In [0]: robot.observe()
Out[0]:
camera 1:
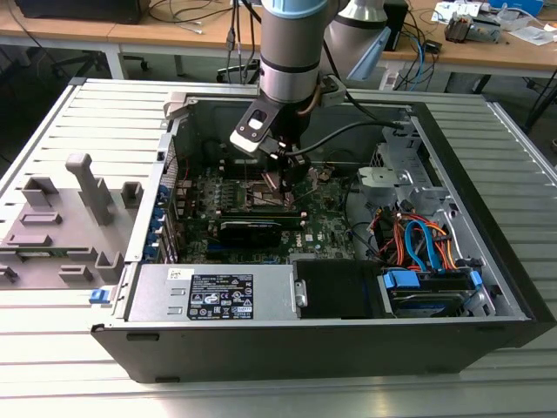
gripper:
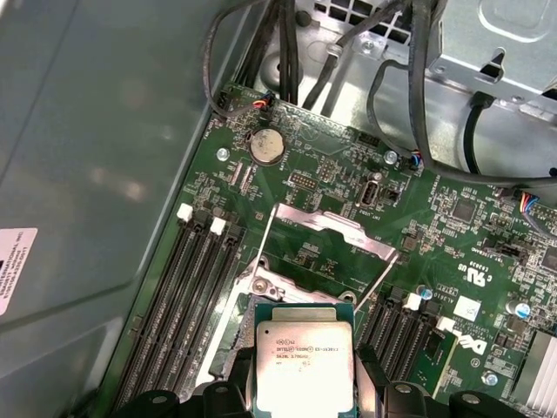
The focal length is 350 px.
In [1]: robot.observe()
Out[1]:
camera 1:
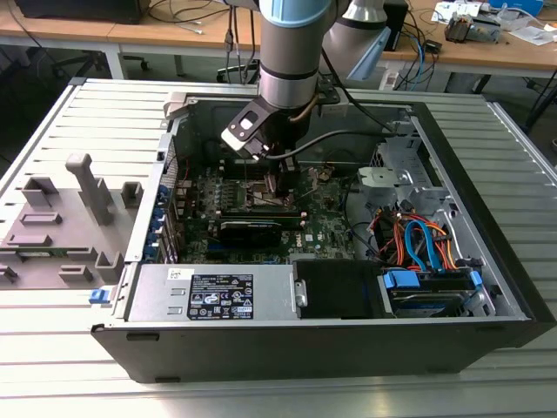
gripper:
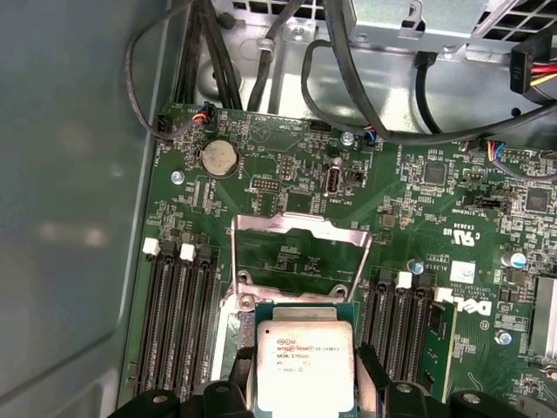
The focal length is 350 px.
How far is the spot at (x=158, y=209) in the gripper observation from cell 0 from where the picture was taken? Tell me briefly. Estimated at 19.8 centimeters.
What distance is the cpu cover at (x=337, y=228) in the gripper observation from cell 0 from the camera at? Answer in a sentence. The cpu cover at (x=337, y=228) in the gripper observation from cell 0 sits about 19.9 centimeters away.
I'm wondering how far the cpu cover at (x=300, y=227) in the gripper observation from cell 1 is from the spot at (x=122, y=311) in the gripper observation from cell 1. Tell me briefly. Close to 11.1 centimeters.
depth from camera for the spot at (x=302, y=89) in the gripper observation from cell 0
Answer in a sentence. Its depth is about 22.6 centimeters.
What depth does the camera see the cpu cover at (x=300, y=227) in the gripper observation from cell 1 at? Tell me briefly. 19.1 centimeters, roughly.
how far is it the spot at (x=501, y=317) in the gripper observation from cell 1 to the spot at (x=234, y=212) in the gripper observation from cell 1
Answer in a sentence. They're about 16.1 centimeters apart.
